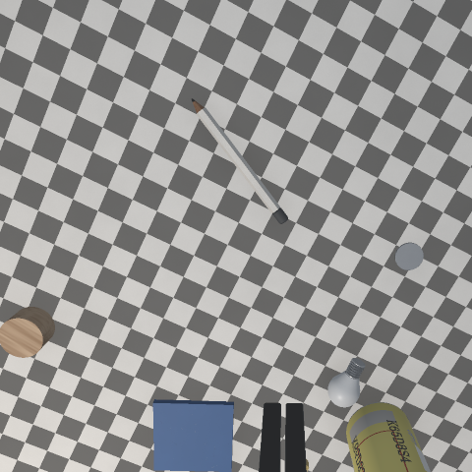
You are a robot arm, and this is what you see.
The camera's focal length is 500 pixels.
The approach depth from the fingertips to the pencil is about 26.8 centimetres.
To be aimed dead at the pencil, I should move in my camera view up.
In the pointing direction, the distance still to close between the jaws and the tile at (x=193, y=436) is 26.3 centimetres.
